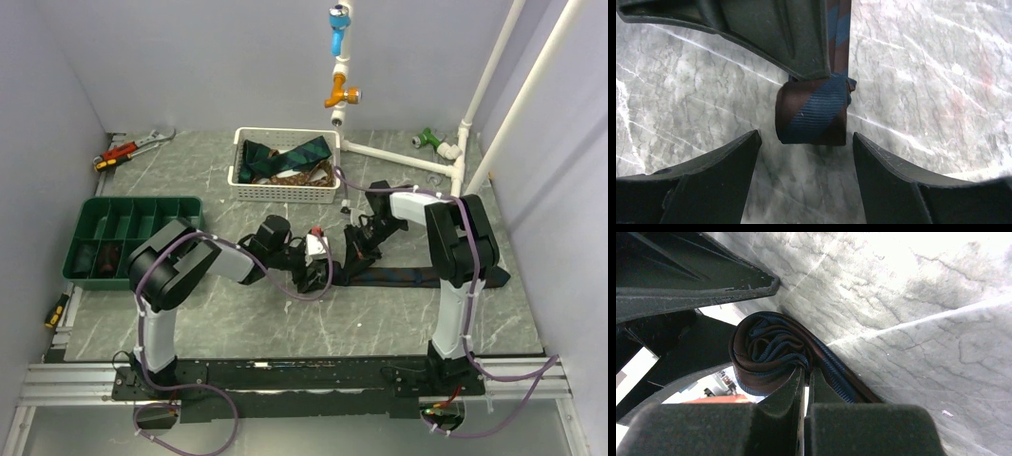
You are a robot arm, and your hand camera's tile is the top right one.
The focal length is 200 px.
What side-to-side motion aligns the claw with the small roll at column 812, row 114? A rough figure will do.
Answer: About 6 millimetres to the right, I think.
